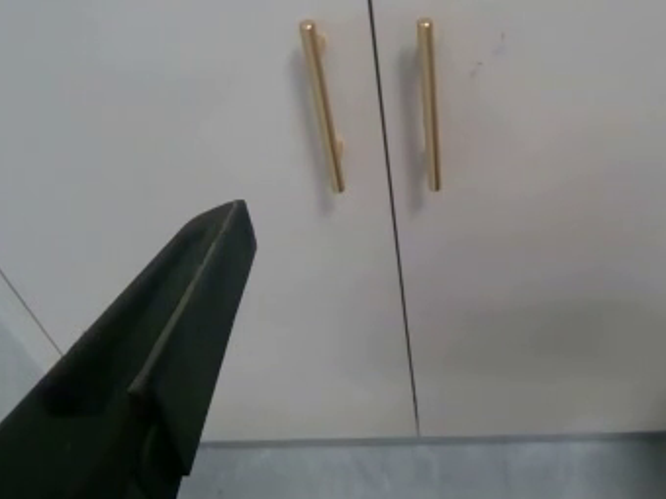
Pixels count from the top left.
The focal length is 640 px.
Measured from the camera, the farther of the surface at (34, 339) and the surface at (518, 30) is the surface at (34, 339).
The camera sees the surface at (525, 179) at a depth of 51.7 centimetres.
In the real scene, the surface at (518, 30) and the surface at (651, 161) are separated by 16.9 centimetres, point to point.
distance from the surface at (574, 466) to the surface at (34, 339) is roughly 69.8 centimetres
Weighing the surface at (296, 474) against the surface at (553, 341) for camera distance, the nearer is the surface at (553, 341).
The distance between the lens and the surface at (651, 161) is 49.0 centimetres.
